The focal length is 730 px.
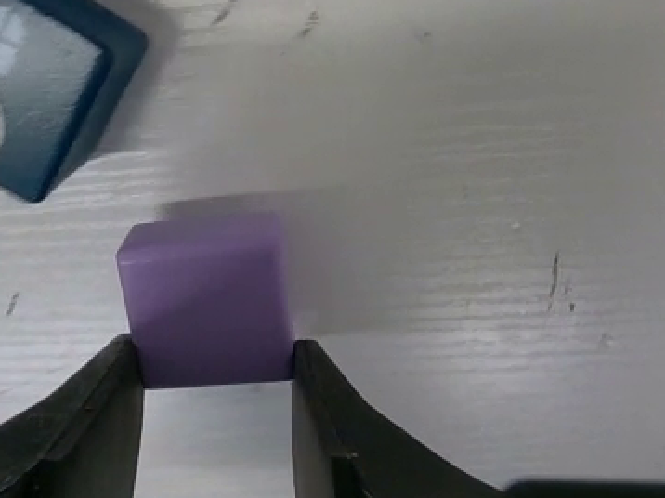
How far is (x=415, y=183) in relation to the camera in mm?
147

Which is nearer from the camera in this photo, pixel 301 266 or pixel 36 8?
pixel 36 8

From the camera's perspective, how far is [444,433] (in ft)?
0.56

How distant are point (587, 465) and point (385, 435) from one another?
98mm

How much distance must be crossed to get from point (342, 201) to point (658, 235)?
63 mm

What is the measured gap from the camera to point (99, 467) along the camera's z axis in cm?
9.6

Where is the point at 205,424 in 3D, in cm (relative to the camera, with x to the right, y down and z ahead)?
(-3.0, 4.1, 16.7)

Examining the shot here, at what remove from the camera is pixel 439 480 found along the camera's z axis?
0.08 metres

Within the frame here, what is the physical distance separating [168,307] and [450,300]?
0.200 feet

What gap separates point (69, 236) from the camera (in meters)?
0.15

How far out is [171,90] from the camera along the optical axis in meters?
0.14

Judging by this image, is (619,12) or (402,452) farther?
(619,12)

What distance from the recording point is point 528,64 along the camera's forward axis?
14.0 cm

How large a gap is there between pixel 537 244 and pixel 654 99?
0.03 metres

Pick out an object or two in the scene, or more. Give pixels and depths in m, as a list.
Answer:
- white table (602, 97): 0.143 m
- small light purple wooden cube (201, 307): 0.129 m

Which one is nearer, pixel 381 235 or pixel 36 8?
pixel 36 8

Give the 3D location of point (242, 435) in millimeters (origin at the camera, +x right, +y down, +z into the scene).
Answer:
(-21, 43, 168)

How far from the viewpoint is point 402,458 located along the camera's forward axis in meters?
0.09
